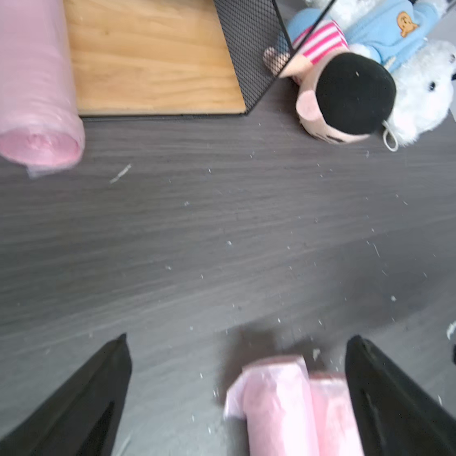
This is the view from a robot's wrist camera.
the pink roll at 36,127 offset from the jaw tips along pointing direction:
4.1 in.
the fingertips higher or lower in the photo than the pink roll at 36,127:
Lower.
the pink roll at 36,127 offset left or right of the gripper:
Left by 4.7 in.
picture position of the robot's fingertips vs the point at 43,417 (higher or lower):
Higher.
